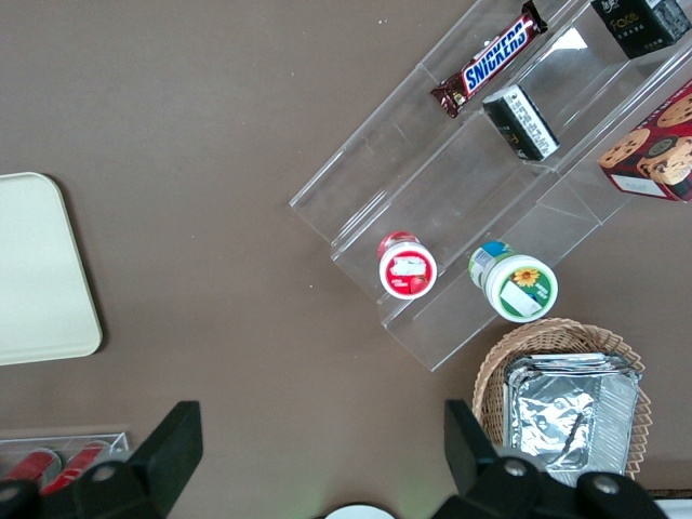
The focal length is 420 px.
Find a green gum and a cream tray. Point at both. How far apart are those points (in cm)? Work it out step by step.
Green gum: at (517, 284), depth ≈ 33.5 cm
Cream tray: at (43, 271), depth ≈ 58.1 cm
Gap in the image plane ≈ 56.7 cm
Depth gap = 58.1 − 33.5 = 24.6 cm
Total distance = √(gap in the image plane² + depth gap²) = √(56.7² + 24.6²) = 61.8 cm
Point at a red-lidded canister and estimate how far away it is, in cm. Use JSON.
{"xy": [408, 267], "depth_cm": 39.6}
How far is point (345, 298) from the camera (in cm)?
58.6
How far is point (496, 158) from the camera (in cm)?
45.5
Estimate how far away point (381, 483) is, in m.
0.661
